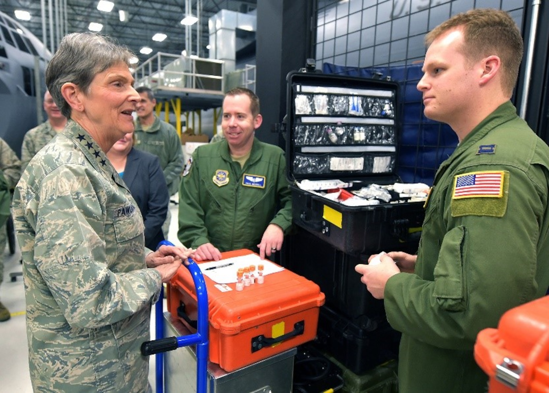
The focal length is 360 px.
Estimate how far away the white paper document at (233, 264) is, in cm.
154.6
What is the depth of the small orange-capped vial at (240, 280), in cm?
136.5
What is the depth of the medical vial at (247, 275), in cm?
138.3
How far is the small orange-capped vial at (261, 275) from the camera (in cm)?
139.3
